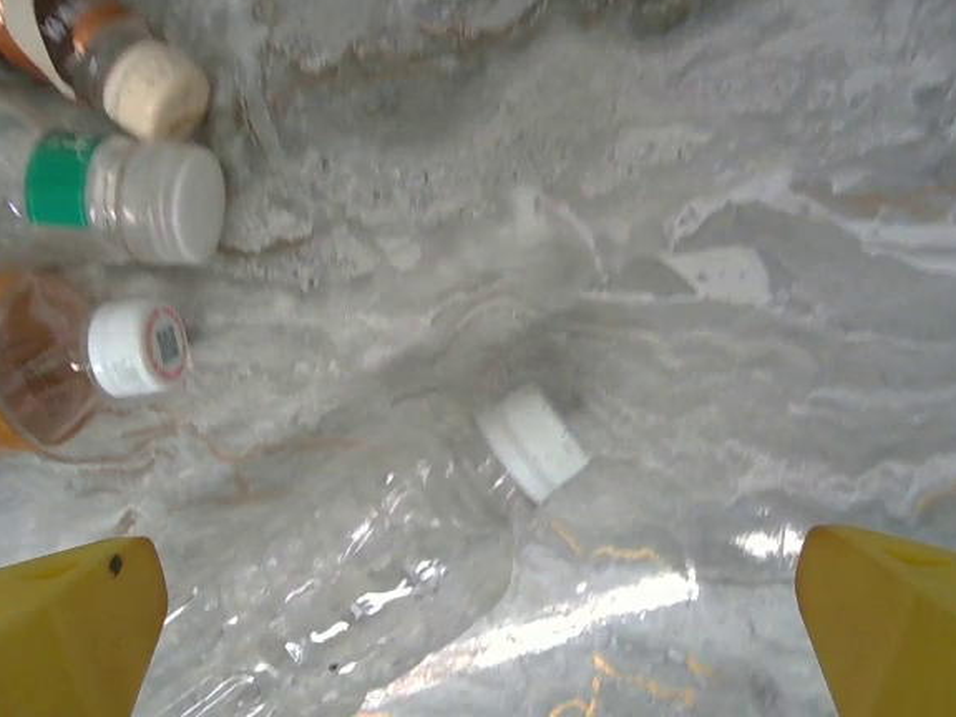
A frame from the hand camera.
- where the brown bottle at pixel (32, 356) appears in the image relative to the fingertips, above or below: Above
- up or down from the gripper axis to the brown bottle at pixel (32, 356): Down
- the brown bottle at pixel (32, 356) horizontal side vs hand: Left
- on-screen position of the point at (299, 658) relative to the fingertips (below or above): Below
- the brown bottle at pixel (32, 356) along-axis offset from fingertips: 102 millimetres
